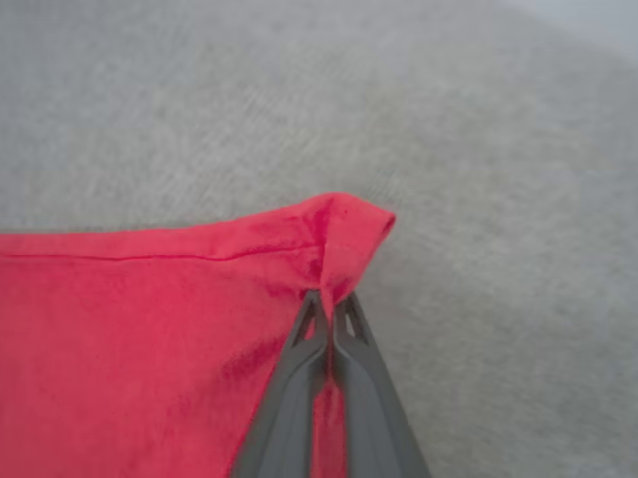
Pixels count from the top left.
Is it more than 0.06 meters from the camera to point [310, 278]? Yes
I want the one farther from the camera, point [146, 452] or point [551, 64]. Point [551, 64]
i need the depth for point [297, 159] 0.140 meters
Compute the depth of point [615, 98] in camera coordinates. 0.145 meters
Tell me the distance between point [297, 159] and point [146, 452]. 0.120 meters
Is point [445, 216] less than 0.08 meters away from where the picture was taken? No
